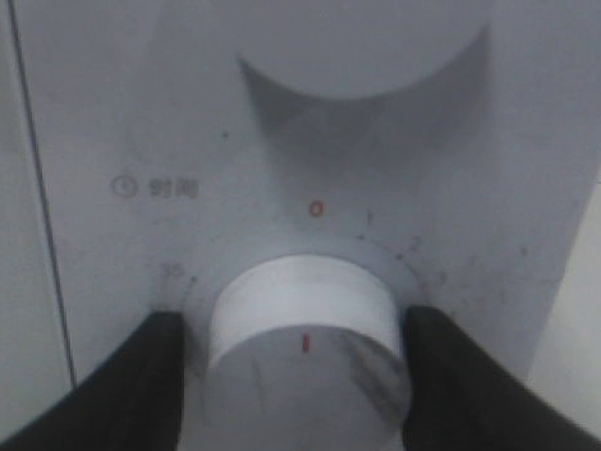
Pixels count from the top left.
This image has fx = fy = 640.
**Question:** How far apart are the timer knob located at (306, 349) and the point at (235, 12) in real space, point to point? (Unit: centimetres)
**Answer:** Straight line: 5.6 centimetres.

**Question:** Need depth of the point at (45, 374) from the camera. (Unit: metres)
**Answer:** The depth is 0.132 metres.

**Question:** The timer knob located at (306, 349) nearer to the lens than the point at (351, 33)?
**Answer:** no

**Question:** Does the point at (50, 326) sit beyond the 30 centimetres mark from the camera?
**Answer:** no

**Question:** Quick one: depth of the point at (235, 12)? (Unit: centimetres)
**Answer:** The depth is 7.6 centimetres.

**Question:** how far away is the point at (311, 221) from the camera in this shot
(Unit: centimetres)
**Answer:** About 11.2 centimetres from the camera.

